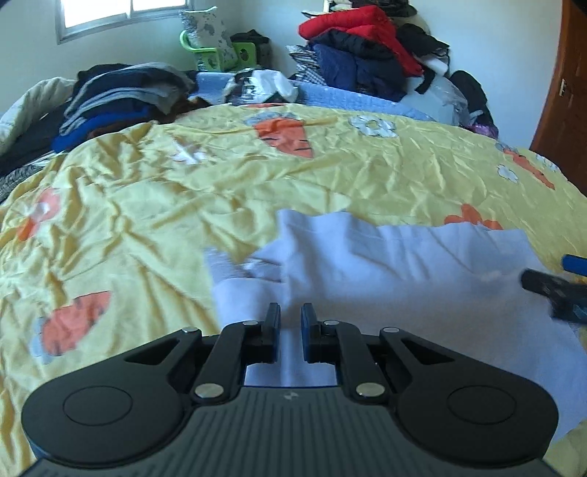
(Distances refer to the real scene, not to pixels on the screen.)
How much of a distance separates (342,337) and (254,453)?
5.7 cm

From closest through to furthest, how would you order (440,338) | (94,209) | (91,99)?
(440,338)
(94,209)
(91,99)

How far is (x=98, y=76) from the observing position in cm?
36.4

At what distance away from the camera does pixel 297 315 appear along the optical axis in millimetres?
174

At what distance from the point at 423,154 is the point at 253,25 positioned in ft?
7.873

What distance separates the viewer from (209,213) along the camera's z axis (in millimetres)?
261

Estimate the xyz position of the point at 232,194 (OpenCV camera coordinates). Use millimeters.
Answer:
(-62, -52, 283)

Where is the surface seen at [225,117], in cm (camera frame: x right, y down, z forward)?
(-12.3, -23.4, 46.2)

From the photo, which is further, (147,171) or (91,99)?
(91,99)

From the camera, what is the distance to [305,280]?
20.0 centimetres

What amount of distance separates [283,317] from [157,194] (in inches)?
8.02

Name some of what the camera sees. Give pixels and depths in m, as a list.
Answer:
- big carrot (286, 137): 0.399 m

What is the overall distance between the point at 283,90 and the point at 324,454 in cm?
67.9

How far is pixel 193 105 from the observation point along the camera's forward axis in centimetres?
52.6

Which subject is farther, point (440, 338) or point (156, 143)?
point (156, 143)

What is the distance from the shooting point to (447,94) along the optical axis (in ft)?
3.857

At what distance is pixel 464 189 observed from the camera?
1.096 ft

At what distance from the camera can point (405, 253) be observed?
0.238 m
